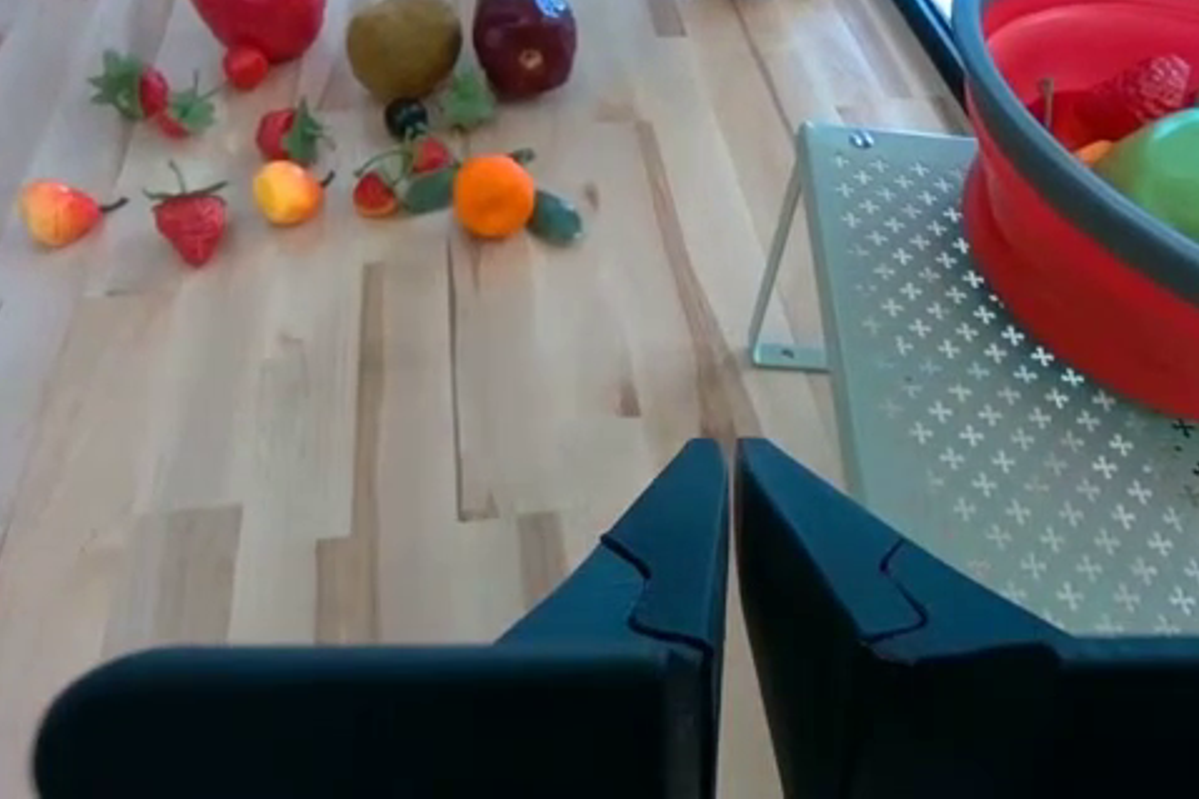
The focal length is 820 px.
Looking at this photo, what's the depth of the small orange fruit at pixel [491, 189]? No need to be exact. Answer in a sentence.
The z-distance from the camera to the small orange fruit at pixel [491, 189] is 42 cm.
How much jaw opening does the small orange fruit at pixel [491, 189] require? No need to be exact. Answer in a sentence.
The small orange fruit at pixel [491, 189] measures 4 cm across.
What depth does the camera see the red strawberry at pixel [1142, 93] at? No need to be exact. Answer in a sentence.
Along the camera's viewing axis, the red strawberry at pixel [1142, 93] is 28 cm out.
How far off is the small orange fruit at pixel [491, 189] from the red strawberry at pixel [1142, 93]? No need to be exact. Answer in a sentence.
The distance of the red strawberry at pixel [1142, 93] from the small orange fruit at pixel [491, 189] is about 29 cm.
